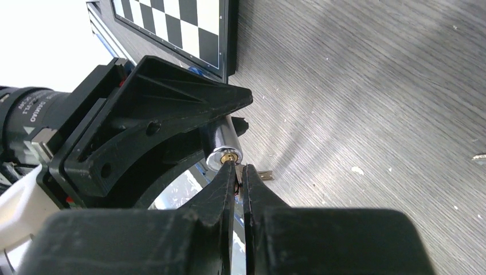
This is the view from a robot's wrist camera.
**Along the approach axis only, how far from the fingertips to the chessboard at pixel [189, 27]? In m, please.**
0.191

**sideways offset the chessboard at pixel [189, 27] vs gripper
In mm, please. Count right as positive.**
-59

